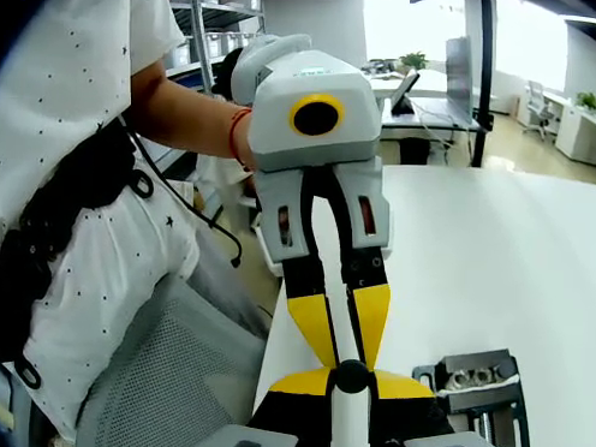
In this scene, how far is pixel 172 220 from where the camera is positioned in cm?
25.3

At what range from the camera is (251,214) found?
1.095m

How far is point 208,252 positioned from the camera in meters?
0.329

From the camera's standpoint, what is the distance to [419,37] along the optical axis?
2.892m

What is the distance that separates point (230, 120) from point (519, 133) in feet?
13.564

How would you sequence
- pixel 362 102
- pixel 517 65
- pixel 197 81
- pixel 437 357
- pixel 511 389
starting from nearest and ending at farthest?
pixel 362 102 < pixel 511 389 < pixel 437 357 < pixel 197 81 < pixel 517 65

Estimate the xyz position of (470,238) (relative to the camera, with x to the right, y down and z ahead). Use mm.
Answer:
(298, 21, 371)

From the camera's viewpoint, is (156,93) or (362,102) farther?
(156,93)

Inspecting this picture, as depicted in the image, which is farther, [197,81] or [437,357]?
[197,81]

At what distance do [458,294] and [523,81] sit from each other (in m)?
4.848

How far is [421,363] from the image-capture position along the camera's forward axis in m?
0.241

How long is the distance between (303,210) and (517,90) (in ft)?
16.344

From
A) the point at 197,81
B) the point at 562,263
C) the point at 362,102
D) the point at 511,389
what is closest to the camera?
the point at 362,102

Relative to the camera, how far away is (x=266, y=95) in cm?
11.4

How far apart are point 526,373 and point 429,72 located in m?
3.754

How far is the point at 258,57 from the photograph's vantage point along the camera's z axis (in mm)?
124

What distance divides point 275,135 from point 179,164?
1729 mm

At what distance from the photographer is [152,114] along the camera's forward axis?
10.82 inches

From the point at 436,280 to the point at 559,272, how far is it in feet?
0.822

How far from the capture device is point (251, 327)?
0.399 metres

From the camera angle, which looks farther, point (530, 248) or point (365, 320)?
point (530, 248)

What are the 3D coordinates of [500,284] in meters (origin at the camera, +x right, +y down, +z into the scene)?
(0.300, 0.087, 0.286)

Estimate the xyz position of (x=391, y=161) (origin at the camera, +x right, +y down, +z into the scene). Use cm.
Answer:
(82.8, -58.1, 217.4)
